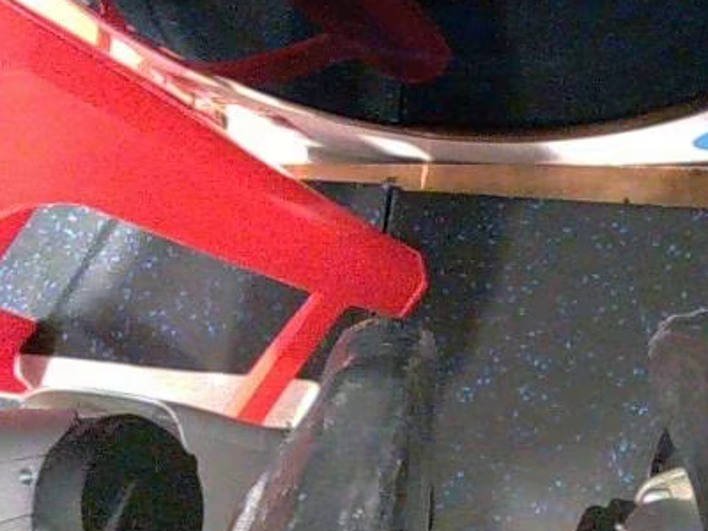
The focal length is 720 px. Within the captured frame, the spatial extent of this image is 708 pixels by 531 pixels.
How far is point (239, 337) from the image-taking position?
0.724 m

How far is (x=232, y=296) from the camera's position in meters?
0.733

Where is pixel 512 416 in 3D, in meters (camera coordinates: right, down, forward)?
(0.140, 0.133, 0.612)

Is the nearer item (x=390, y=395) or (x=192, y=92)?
(x=390, y=395)

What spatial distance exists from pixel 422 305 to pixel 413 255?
48mm

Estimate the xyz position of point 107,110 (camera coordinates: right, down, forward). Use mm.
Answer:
(-111, -70, 343)

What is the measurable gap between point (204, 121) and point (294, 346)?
211mm

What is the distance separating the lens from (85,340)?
0.793 metres

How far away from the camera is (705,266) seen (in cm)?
57.6

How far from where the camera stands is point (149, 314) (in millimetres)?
766

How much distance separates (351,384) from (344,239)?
469mm

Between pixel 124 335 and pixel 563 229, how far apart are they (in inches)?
18.23

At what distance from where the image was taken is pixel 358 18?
0.547 metres

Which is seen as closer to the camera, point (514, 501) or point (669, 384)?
point (669, 384)

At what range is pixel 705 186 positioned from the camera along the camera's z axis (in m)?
0.646

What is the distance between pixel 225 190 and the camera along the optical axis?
418 millimetres
